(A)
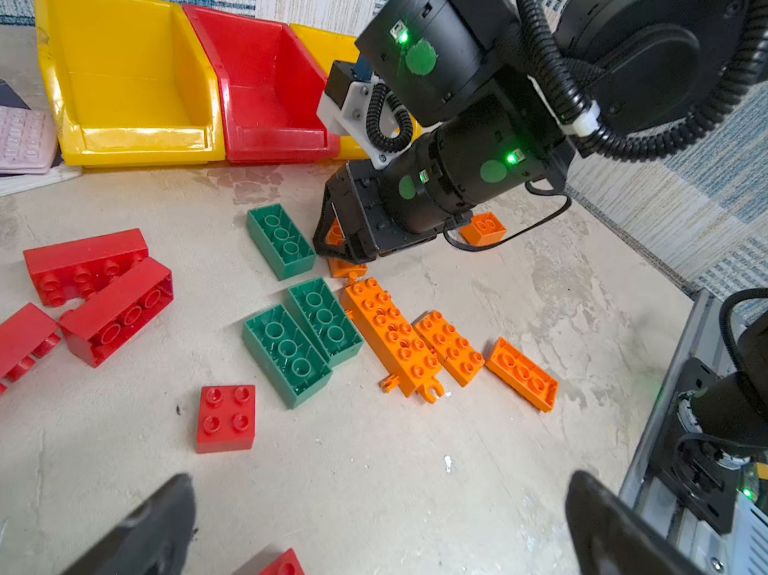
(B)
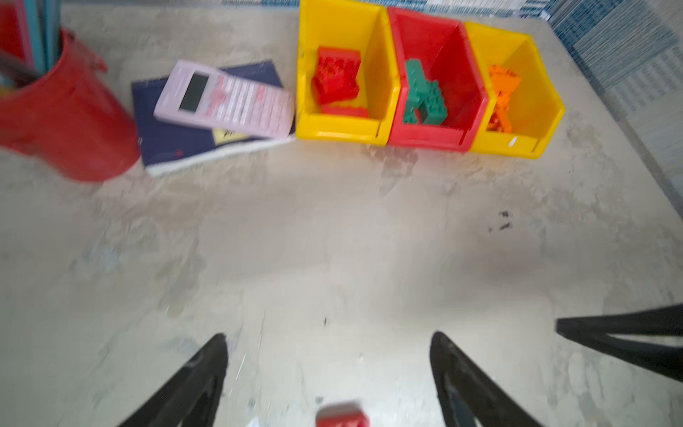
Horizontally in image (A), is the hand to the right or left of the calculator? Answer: right
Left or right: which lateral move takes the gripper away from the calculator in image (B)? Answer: right
